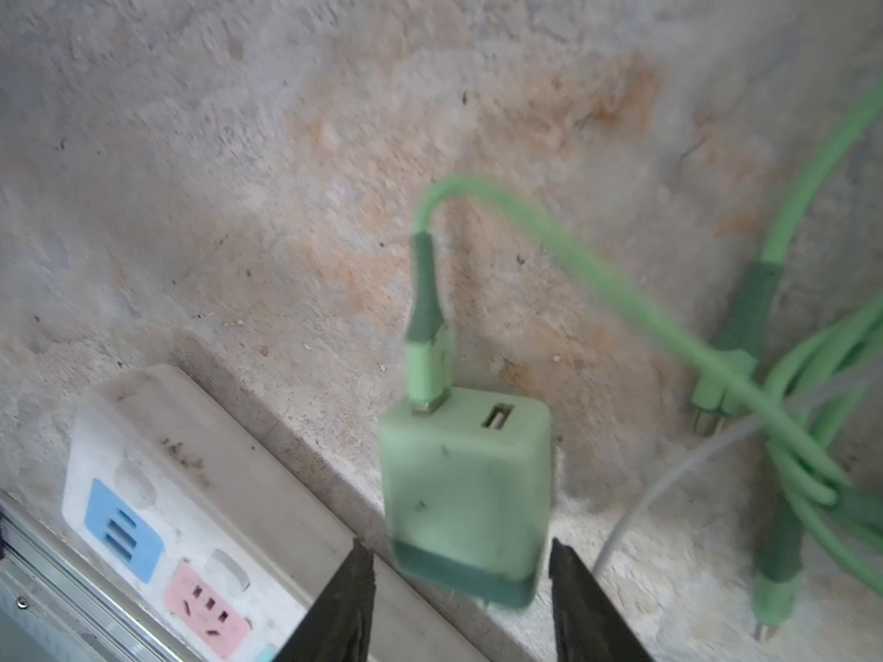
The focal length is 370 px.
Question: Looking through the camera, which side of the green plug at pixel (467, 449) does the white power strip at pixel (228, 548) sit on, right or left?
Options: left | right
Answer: left

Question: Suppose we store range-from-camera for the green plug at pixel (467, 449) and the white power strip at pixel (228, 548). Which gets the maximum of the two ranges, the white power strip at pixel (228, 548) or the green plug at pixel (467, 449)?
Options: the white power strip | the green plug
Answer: the white power strip

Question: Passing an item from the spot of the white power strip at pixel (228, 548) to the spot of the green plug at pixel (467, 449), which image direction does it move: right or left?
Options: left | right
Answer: right

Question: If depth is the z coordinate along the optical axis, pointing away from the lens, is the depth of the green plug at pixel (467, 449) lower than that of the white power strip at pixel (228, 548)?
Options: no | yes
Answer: yes

